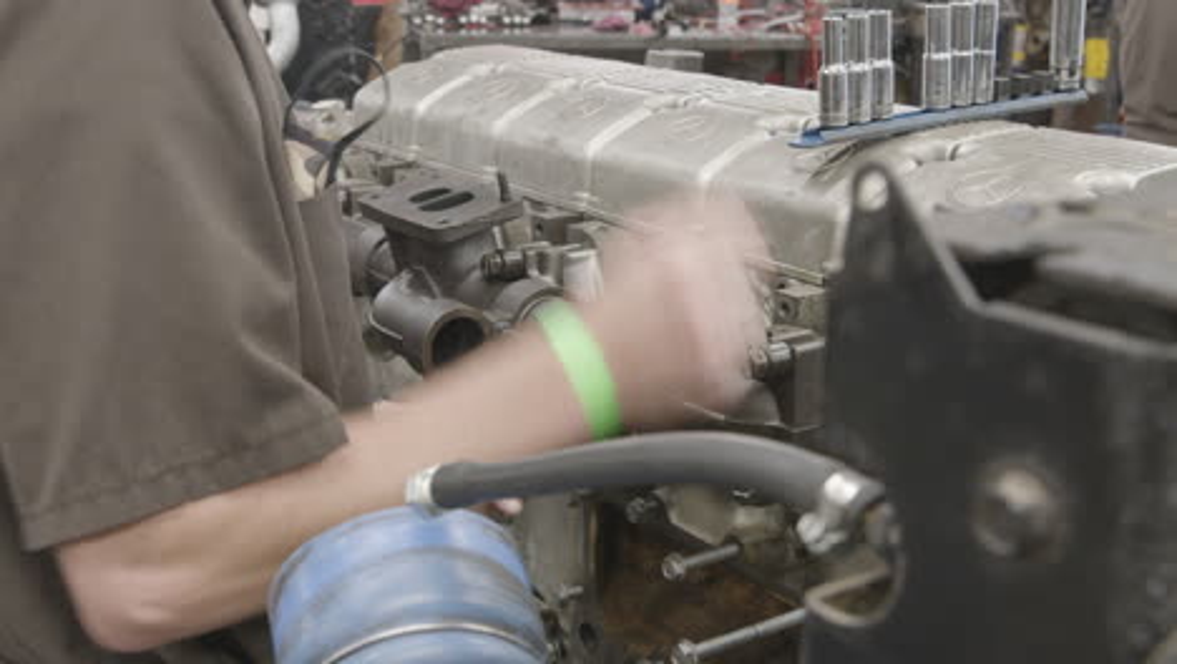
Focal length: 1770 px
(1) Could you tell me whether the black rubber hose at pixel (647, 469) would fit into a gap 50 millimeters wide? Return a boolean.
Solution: true
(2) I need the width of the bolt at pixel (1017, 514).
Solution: Around 4.3 centimeters across.
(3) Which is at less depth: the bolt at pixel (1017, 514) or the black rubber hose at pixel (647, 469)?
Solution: The bolt, by the look of it.
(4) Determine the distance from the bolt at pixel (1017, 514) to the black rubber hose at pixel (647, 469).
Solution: It comes to 22.5 centimeters.
